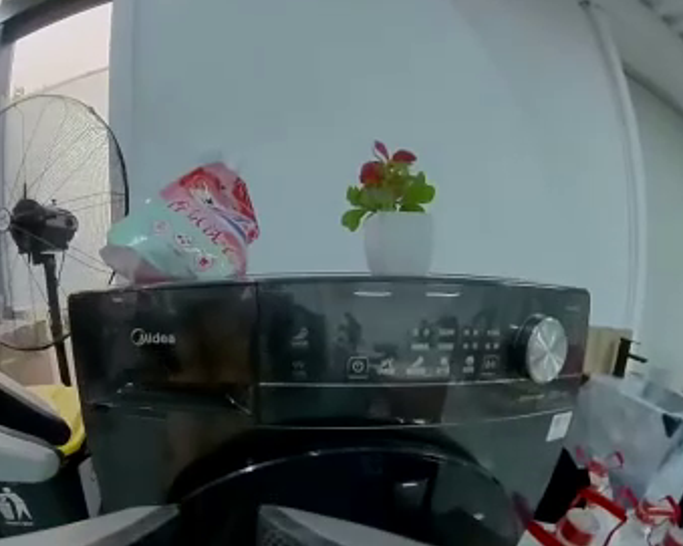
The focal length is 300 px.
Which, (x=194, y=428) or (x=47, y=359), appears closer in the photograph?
(x=194, y=428)

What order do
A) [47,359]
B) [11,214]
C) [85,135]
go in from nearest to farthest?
[11,214]
[85,135]
[47,359]

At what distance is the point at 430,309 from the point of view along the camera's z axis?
0.284m

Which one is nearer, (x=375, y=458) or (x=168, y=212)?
(x=375, y=458)

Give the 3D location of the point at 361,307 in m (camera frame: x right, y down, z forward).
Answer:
(0.017, 0.028, 0.270)

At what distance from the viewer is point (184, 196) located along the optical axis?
0.360 meters

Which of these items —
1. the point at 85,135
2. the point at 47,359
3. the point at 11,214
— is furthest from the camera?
the point at 47,359

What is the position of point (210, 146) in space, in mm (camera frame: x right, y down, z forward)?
(-396, -441, 956)

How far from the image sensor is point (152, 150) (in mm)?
913

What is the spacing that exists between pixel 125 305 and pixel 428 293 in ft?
0.907

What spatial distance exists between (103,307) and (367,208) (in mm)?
310

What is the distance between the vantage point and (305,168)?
101.4 cm

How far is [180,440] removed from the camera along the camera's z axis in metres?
0.235

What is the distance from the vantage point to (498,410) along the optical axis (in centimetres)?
30.3

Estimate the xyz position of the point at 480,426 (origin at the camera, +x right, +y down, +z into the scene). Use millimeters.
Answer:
(152, 143, 298)

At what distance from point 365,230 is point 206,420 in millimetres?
275

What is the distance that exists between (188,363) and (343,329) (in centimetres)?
14.3

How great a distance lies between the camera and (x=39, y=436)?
0.403ft

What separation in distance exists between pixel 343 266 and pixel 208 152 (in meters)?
0.580

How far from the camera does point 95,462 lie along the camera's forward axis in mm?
220

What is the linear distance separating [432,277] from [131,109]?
115.1 cm

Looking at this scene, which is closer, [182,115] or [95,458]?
[95,458]

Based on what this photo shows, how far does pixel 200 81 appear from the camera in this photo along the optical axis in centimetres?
94.7
